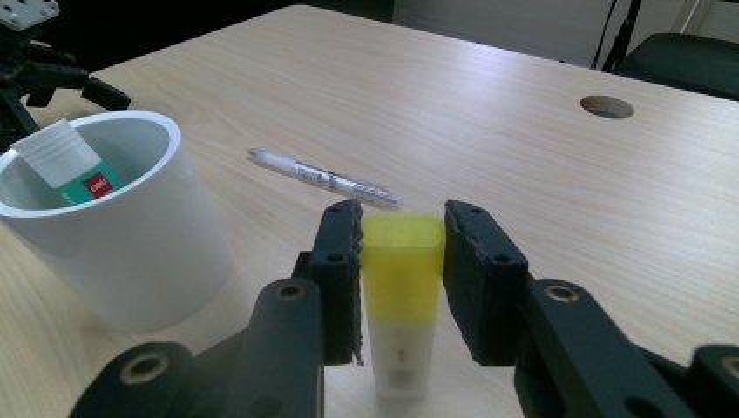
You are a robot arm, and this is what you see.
Q1. how much farther is pixel <18, 138> compared to the glue stick near <400, 340>
Give it in m. A rough figure will do. Leave out the unit.
A1. 0.16

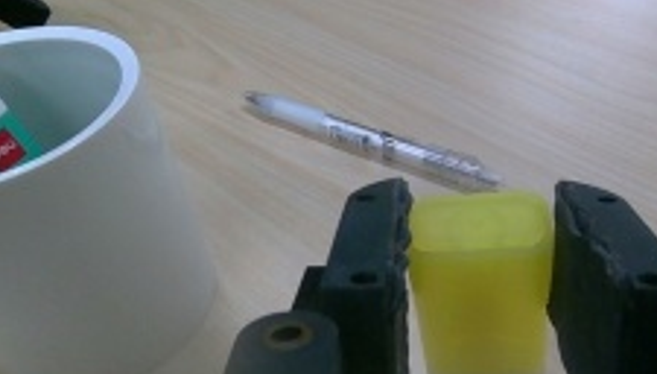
Q2. how much farther is pixel <451, 27> compared to the yellow-capped marker near <480, 328>
Give it in m. A rough figure will do. Leave out the unit.
A2. 0.29

